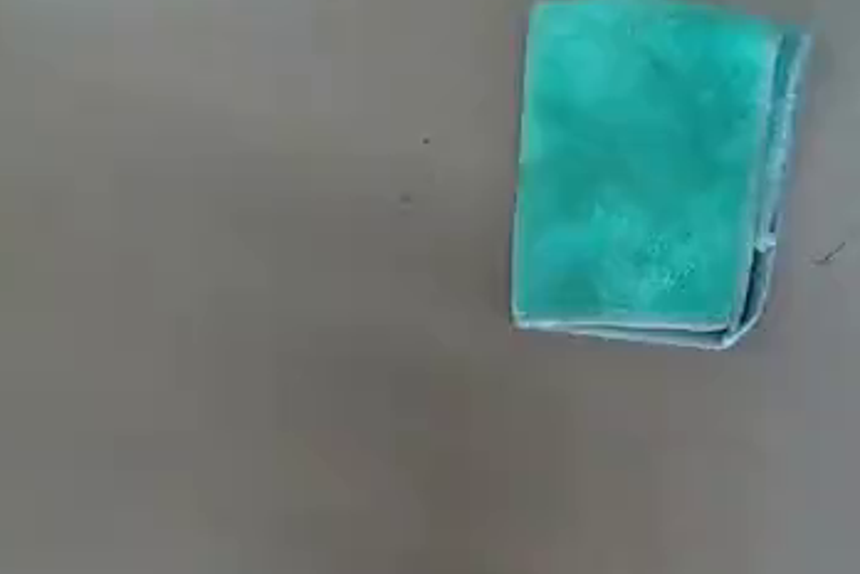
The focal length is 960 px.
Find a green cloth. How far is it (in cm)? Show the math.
Position in the image: (658, 100)
Edge pixels: (634, 338), (672, 2)
Size in the image = √((672 - 634)² + (338 - 2)²) = 338 px
Physical size ≈ 14.7 cm
Depth = focal length × physical size / size in the image = 960 × 14.7 / 338 = 41.8 cm
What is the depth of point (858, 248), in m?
0.415
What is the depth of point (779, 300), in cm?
42.9
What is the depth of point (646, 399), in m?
0.457
